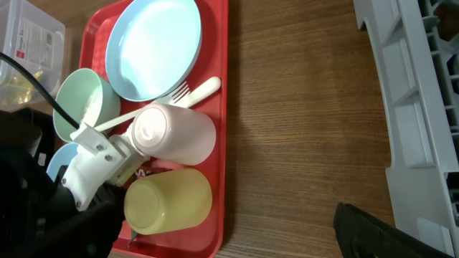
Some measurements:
Along the approach vector, what's the offset from the TCP to the red tray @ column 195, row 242? [cm] No need to be exact. Leave out the unit. Answer: 13
How far in front of the end effector tip, along its axis, is the plate @ column 153, row 46? [cm] No need to be exact. Leave out the unit. Answer: 32
left or right for the red tray Answer: left
To grab the plate @ column 153, row 46, do I steer left or right? Answer: left
